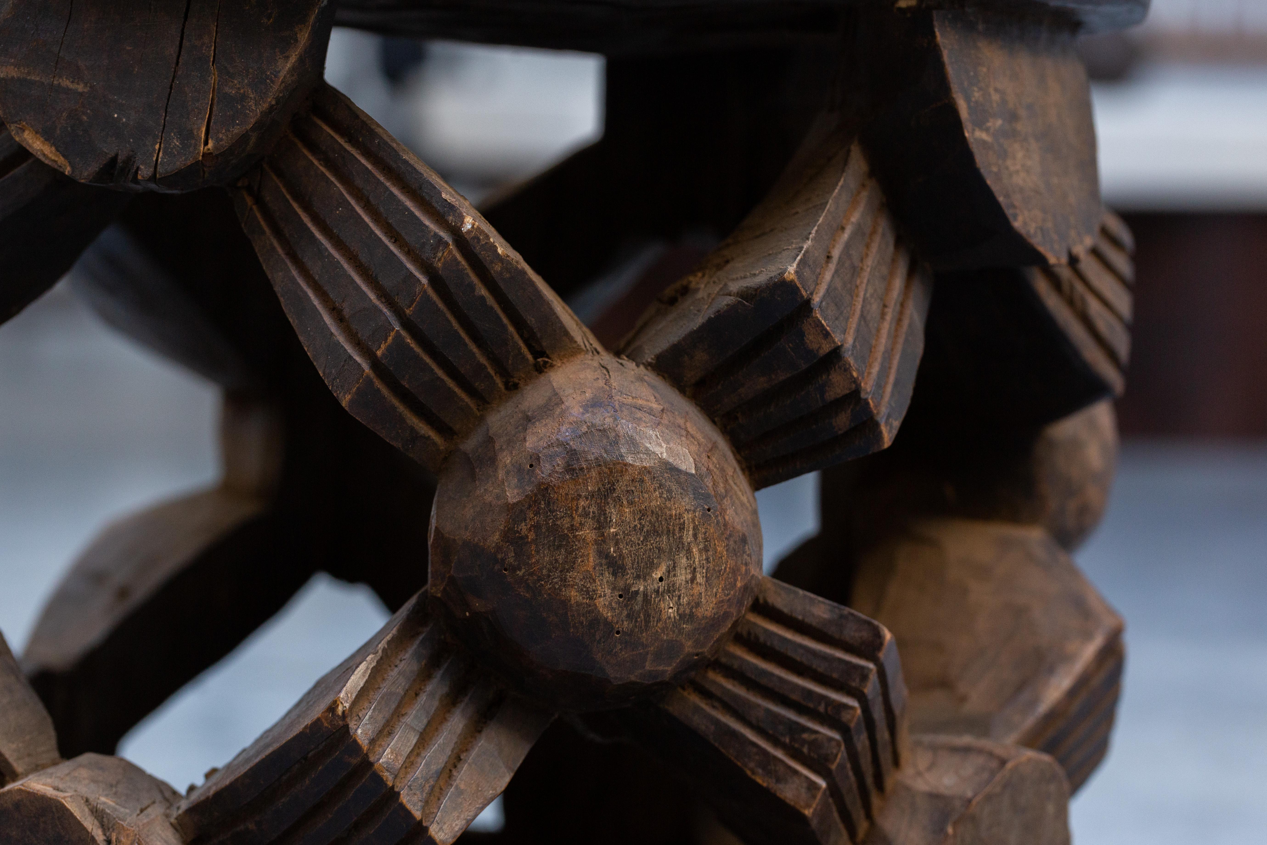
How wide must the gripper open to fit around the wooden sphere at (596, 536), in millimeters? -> 75 mm
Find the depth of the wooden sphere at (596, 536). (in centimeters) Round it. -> 44 cm
